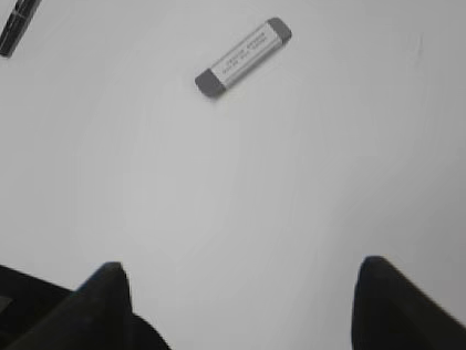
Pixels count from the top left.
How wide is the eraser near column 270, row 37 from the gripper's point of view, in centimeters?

I'd put it at 1.6cm.

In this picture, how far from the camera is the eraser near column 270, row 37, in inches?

Close to 12.7in.

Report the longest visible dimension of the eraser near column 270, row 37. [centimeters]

I'd guess 6.4cm.

